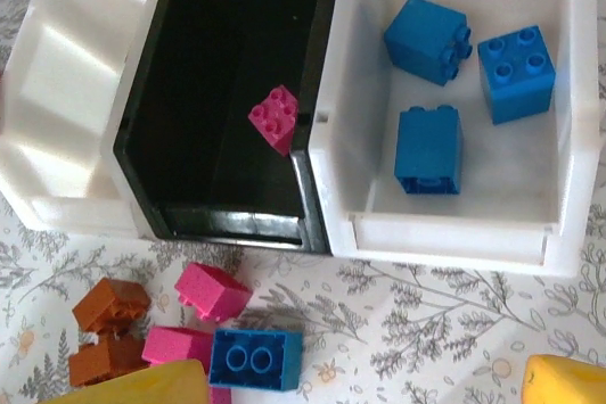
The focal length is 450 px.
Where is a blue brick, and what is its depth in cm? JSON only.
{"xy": [517, 69], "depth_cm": 22.5}
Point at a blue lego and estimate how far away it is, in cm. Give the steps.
Pixel: (428, 35)
Opposite edges: (391, 24), (469, 56)
Apparent span = sqrt((469 - 391)^2 + (56 - 24)^2) = 84 px
Physical span: about 5.1 cm
Depth = focal length * physical span / apparent span = 450 * 5.1 / 84 = 27.3 cm
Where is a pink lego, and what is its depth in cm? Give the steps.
Pixel: (205, 288)
Opposite edges: (183, 273), (239, 314)
Apparent span = sqrt((239 - 183)^2 + (314 - 273)^2) = 69 px
Physical span: about 4.2 cm
Depth = focal length * physical span / apparent span = 450 * 4.2 / 69 = 27.4 cm
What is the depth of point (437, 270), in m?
0.251
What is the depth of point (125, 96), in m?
0.255
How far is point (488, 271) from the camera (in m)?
0.242
